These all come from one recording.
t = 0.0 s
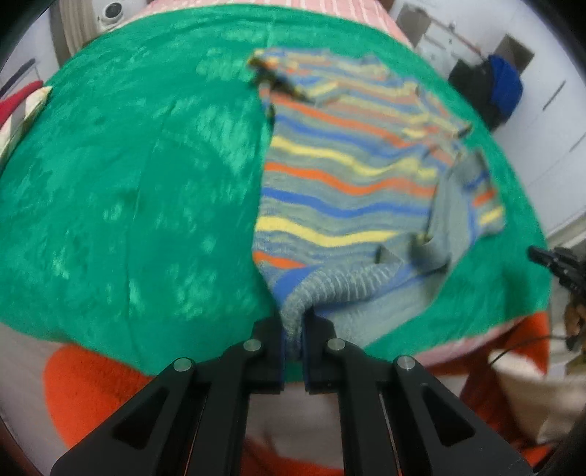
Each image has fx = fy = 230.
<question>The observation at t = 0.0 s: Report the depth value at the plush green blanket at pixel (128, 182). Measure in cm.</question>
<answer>17.0 cm</answer>
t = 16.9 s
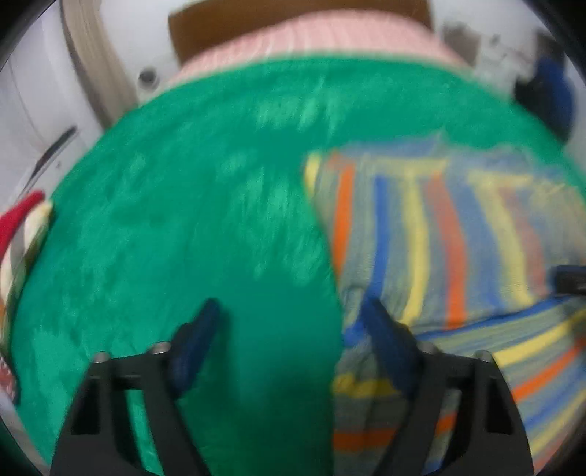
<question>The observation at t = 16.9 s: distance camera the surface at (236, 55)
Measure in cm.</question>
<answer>87.1 cm</answer>
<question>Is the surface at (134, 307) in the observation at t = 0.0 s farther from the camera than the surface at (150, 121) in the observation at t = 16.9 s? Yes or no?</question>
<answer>no</answer>
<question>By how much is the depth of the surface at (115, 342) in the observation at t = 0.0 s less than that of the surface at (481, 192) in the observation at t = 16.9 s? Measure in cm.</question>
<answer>2.2 cm</answer>
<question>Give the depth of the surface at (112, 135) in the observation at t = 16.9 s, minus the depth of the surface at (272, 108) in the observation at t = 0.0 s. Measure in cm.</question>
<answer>20.9 cm</answer>
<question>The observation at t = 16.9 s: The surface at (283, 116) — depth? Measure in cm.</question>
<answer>25.9 cm</answer>
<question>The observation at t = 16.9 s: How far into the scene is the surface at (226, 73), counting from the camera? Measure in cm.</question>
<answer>56.3 cm</answer>
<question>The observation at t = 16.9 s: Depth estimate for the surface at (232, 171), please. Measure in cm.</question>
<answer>20.0 cm</answer>
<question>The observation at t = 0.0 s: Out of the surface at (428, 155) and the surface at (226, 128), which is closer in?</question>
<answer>the surface at (226, 128)</answer>
